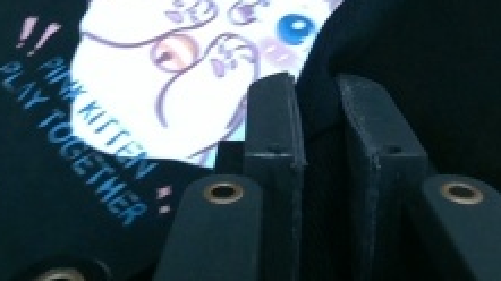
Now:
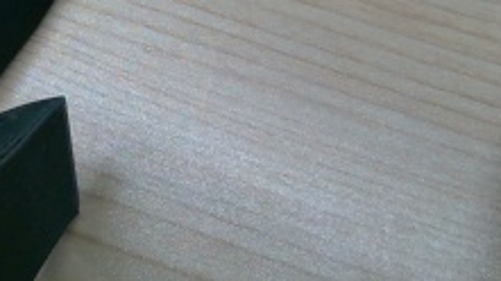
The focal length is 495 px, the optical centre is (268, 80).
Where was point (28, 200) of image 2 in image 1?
on the gripper
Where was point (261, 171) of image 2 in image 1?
out of view
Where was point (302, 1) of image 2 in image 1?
out of view
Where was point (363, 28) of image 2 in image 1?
out of view
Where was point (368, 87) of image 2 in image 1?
out of view
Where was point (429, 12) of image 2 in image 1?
out of view
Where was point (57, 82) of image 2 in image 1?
out of view
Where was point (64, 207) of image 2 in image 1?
on the gripper
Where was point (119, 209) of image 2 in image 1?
out of view
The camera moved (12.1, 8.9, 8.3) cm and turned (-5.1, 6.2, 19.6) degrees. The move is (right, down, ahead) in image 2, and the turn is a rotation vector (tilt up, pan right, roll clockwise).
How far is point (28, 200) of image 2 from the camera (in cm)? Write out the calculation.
In image 1: it moves with the camera, so can't triangulate
Depth by eye ~ 6.9 cm
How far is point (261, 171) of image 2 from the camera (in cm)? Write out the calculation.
In image 1: out of view, so can't triangulate
Depth by eye ~ 9.9 cm
